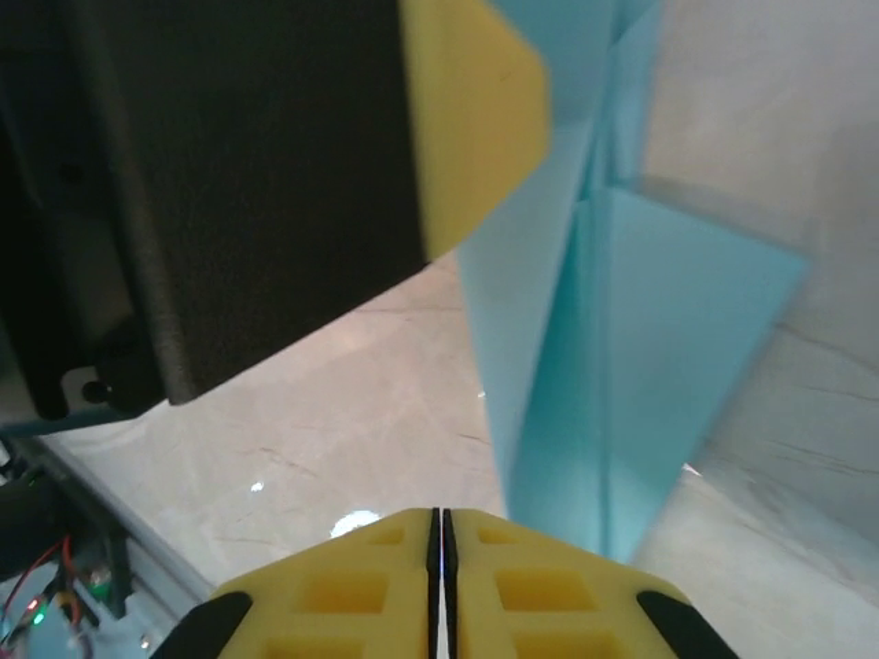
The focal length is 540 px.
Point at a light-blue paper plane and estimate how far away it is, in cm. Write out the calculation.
Location: (621, 312)
Endpoints: (457, 253), (785, 301)
Apparent size = √((785 − 457)² + (301 − 253)²) = 331 px
Real size ≈ 6.7 cm
Depth = focal length × real size ÷ apparent size = 540 × 6.7 ÷ 331 = 10.9 cm
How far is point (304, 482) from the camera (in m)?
0.19
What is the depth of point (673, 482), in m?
0.11
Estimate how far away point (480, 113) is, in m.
0.07
